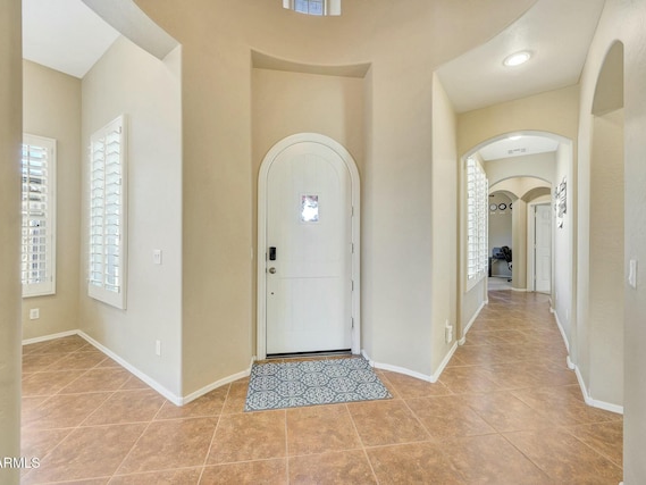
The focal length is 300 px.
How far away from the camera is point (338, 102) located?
3.08 metres

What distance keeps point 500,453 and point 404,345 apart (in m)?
1.08

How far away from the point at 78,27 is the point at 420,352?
4.36 m

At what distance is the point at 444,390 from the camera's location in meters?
2.49

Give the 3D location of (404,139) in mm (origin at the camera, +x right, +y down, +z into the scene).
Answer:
(732, -929, 2713)

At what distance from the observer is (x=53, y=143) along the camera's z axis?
3.49m

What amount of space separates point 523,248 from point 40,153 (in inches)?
349

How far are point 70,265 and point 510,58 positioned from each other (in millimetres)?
5011

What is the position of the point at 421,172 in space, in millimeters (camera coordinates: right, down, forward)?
(857, -613, 2628)

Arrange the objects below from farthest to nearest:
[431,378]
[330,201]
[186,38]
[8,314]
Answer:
[330,201] → [431,378] → [186,38] → [8,314]

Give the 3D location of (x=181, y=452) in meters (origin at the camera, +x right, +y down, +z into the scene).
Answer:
(-0.83, 1.22, 1.75)

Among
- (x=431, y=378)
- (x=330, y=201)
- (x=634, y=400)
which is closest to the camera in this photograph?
(x=634, y=400)

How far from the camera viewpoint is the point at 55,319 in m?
3.54

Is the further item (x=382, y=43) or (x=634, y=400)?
(x=382, y=43)

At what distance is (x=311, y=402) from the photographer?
2264mm

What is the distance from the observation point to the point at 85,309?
11.5 ft

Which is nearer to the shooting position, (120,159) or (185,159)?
(185,159)

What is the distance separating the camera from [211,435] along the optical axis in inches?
75.0

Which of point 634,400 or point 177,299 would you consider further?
point 177,299

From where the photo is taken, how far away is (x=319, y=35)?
2860 millimetres

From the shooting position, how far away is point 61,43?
3055 mm

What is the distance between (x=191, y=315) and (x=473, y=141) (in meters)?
3.33

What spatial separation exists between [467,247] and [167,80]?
3619 mm
